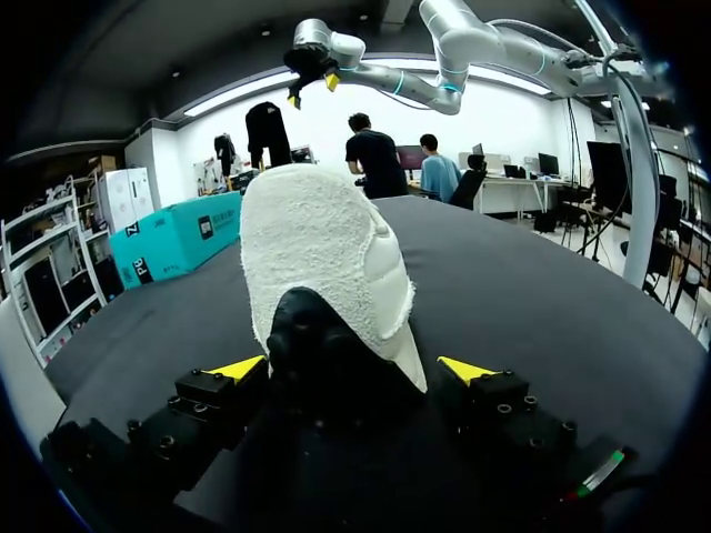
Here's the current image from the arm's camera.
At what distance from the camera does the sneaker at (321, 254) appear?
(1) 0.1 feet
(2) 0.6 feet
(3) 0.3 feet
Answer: (3) 0.3 feet
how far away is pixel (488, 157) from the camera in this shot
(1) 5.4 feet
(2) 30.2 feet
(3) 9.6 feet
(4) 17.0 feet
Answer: (3) 9.6 feet
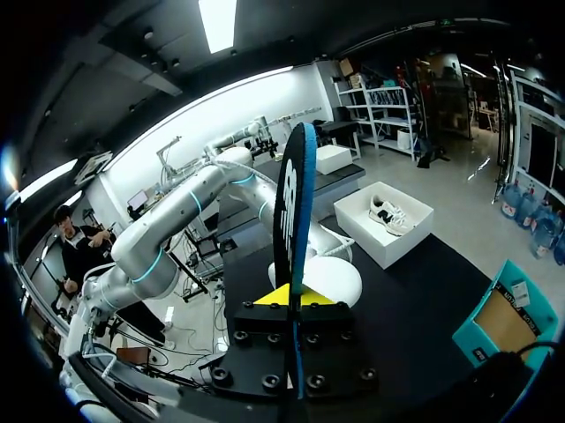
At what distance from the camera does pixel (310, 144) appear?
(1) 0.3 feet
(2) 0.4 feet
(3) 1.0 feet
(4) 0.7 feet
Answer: (1) 0.3 feet
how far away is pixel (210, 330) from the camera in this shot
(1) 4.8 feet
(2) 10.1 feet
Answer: (1) 4.8 feet
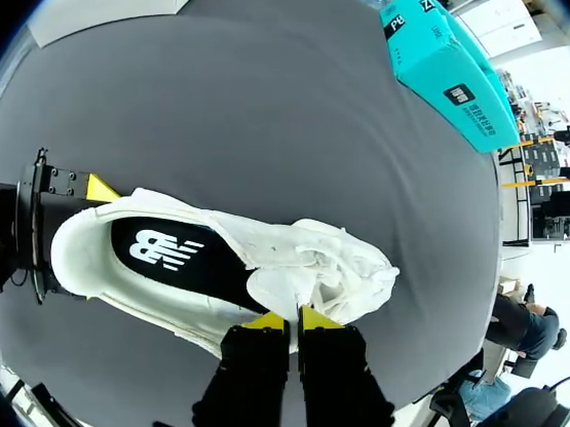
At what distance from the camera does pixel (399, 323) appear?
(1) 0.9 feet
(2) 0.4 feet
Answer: (1) 0.9 feet
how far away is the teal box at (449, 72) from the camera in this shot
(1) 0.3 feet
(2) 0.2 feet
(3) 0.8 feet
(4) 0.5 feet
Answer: (3) 0.8 feet
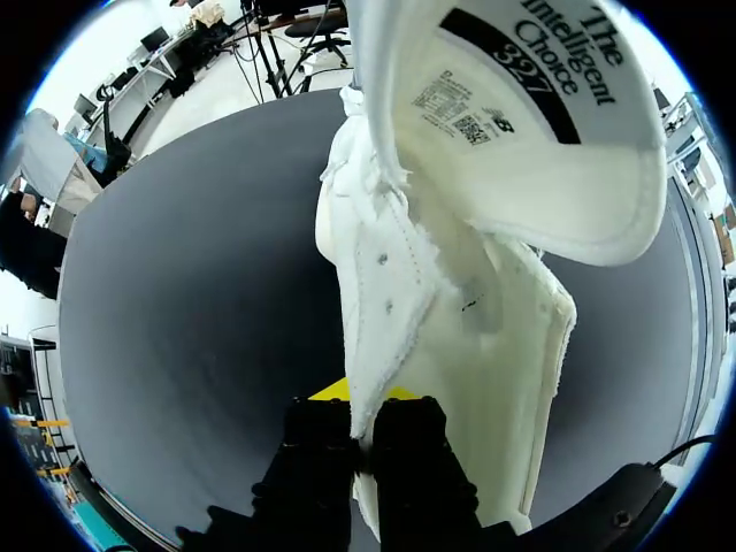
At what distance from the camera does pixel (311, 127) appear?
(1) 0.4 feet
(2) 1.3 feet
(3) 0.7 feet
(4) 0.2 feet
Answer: (3) 0.7 feet
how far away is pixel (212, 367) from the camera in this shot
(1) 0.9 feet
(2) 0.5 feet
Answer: (2) 0.5 feet
